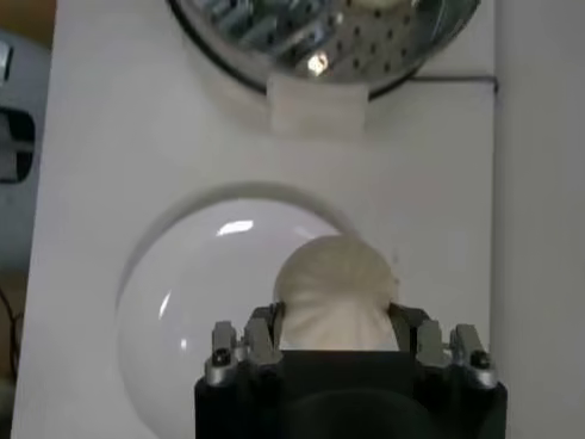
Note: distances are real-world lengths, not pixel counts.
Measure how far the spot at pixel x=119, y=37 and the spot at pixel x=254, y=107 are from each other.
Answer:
I get 18.2 cm.
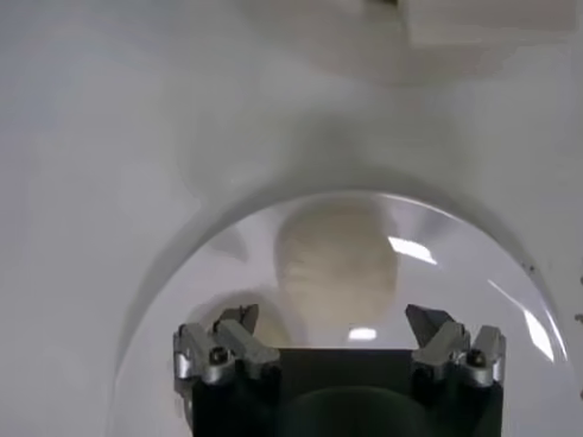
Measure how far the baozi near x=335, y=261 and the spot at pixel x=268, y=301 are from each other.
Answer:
I get 5.3 cm.
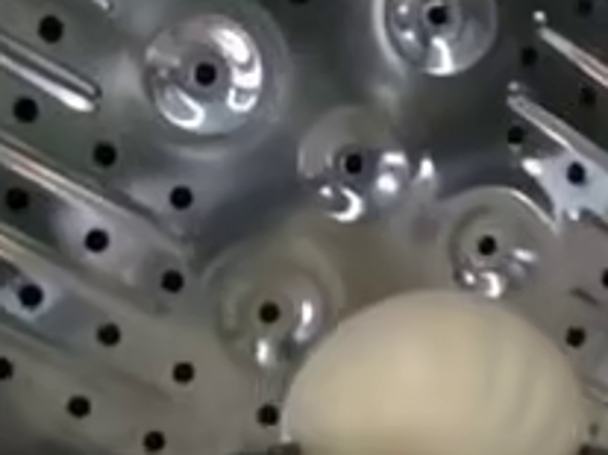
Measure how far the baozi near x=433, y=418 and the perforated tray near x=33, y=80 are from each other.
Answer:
I get 14.7 cm.
